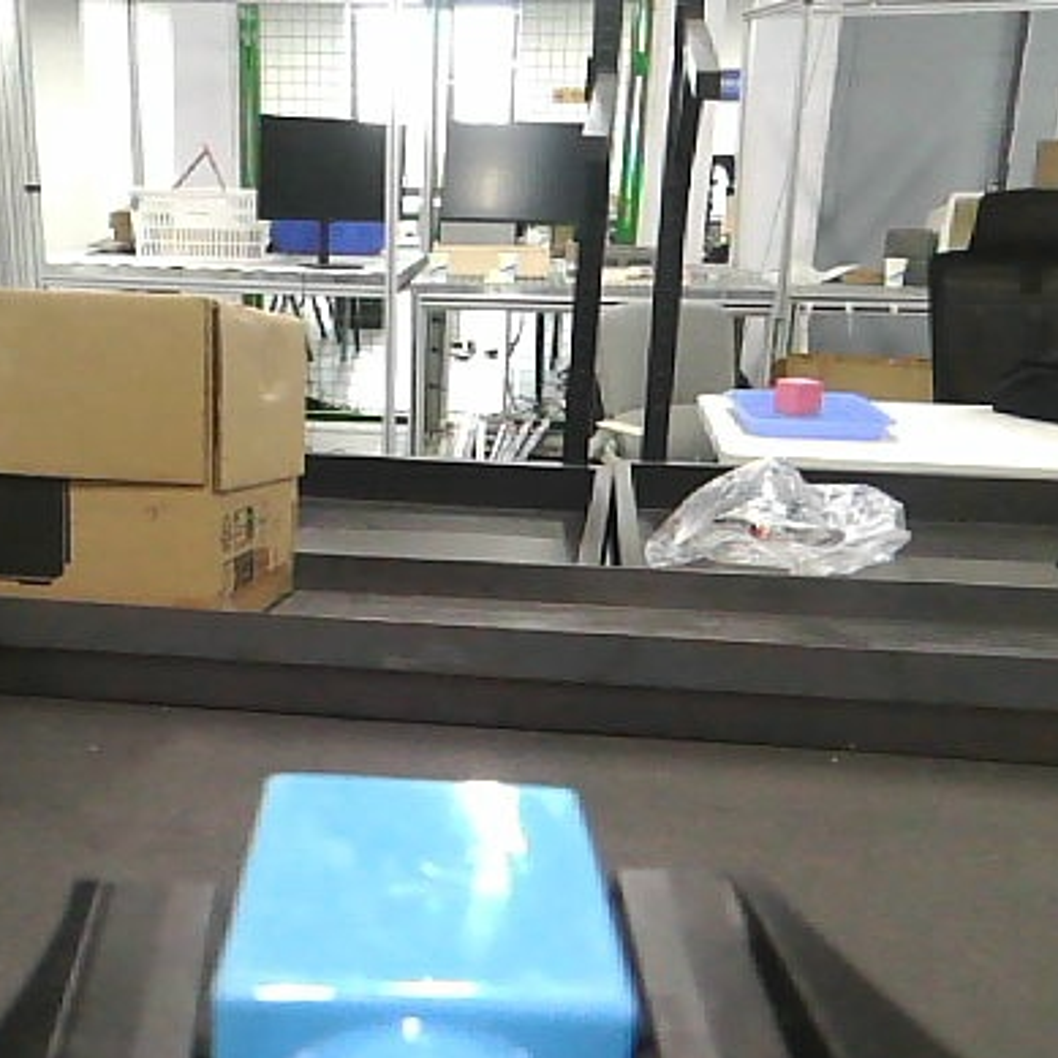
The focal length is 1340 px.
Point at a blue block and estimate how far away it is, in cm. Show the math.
Location: (425, 991)
Edge pixels: (213, 1040), (632, 1040)
Size in pixels = 632 - 213 = 419 px
Actual size: about 2.8 cm
Distance from the camera = focal length * actual size / size in pixels = 1340 * 2.8 / 419 = 9.0 cm
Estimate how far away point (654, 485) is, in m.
1.74
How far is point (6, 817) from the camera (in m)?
0.81
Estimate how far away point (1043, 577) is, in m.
1.49
